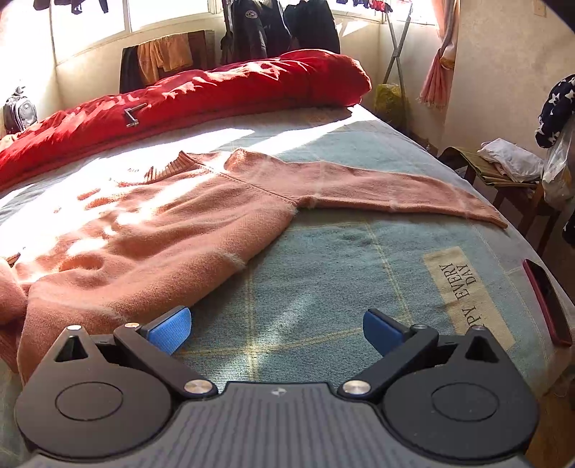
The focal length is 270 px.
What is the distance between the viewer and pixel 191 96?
656mm

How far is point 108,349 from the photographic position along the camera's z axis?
70 mm

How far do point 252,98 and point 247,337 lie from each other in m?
0.70

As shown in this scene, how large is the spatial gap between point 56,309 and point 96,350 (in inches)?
6.38

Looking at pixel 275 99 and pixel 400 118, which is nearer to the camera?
pixel 275 99

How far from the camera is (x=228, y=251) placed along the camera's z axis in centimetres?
25.0

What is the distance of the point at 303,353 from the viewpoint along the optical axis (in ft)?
0.72

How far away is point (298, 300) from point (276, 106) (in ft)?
2.22

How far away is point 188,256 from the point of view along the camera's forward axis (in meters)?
0.24

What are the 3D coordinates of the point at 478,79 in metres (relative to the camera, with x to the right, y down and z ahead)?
(1.152, -0.972, 0.982)

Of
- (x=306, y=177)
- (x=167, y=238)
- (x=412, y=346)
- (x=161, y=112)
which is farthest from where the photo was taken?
(x=161, y=112)

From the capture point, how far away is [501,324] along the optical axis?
0.22 meters

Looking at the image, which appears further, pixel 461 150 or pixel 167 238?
pixel 461 150

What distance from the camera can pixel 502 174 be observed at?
0.70m

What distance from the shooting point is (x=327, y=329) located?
9.31 inches

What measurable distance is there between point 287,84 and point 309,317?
2.323 ft

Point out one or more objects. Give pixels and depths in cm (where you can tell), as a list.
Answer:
- salmon-pink knit sweater (151, 234): 30.7 cm
- red phone (548, 302)
- red duvet (187, 97): 65.5 cm

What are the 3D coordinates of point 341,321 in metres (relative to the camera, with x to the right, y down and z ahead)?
(0.059, 0.069, 0.242)
